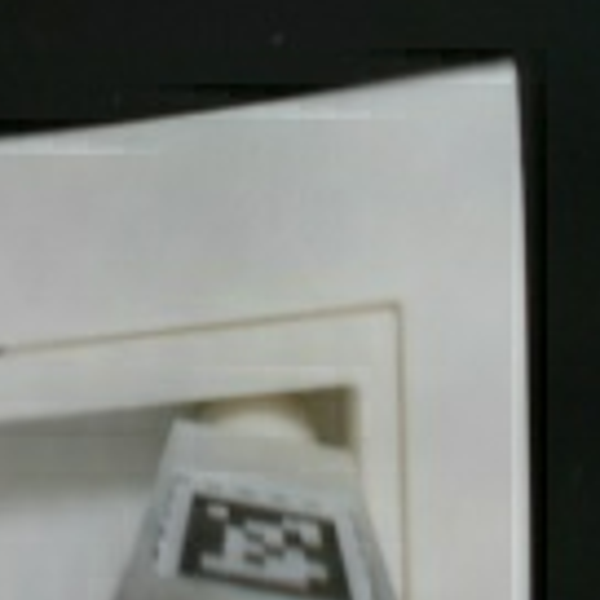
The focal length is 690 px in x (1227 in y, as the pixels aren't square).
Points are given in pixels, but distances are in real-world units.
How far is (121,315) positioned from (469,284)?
60mm

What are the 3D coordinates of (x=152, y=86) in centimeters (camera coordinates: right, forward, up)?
(-3.1, 14.2, 2.5)

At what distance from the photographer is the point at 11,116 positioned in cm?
14.1

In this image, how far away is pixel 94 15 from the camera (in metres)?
0.141

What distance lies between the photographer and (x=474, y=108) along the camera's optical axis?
120 millimetres

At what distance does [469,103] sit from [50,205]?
72 millimetres

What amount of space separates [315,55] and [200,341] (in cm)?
4.5

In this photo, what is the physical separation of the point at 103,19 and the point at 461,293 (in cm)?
7.7

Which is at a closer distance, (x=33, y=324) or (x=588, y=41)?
(x=33, y=324)

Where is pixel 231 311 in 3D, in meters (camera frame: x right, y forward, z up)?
(-0.012, 0.119, -0.001)

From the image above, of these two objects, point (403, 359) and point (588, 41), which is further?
point (588, 41)

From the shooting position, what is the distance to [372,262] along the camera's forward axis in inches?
4.75

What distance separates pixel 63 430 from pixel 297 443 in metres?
0.052

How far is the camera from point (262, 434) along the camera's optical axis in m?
0.127

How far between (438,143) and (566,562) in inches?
2.55

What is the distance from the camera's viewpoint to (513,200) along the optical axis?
0.122m

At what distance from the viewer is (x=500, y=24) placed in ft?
0.478

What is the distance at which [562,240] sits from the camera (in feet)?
0.488

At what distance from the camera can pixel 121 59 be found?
0.142 m

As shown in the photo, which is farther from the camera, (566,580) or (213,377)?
(566,580)

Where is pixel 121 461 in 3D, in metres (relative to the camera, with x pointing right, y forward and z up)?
(-0.038, 0.144, -0.019)
